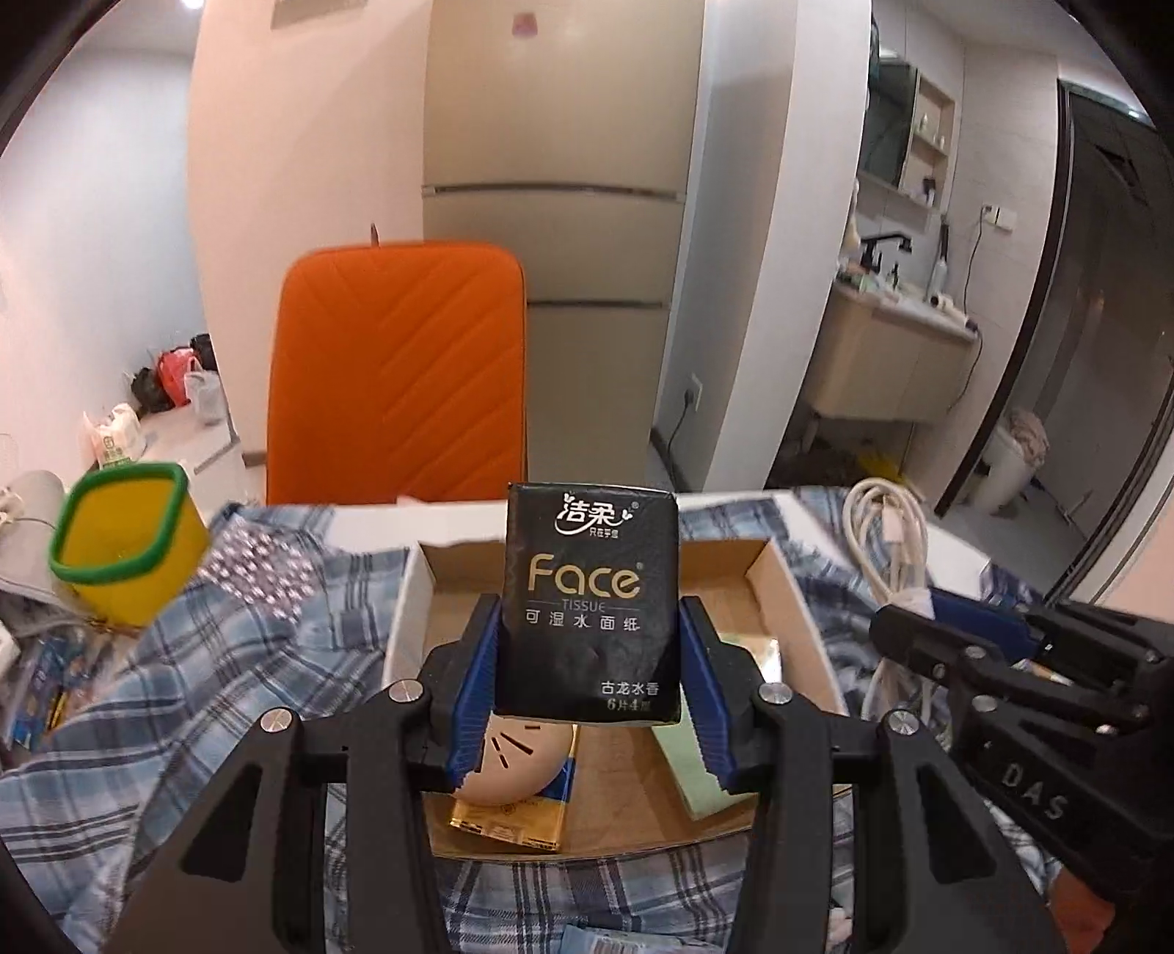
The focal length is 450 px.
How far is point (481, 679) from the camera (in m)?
0.083
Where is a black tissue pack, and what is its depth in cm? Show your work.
Location: (588, 643)
Opposite edges: (503, 599), (676, 609)
Size in pixels = sqrt((676 - 503)^2 + (609 - 599)^2) = 173 px
Actual size: about 4.1 cm
Depth = focal length * actual size / size in pixels = 450 * 4.1 / 173 = 10.7 cm
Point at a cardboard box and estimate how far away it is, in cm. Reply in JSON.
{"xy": [625, 800], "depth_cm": 19.7}
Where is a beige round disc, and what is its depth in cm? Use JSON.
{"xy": [523, 756], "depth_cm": 18.0}
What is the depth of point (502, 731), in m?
0.189
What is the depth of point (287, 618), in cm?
24.4
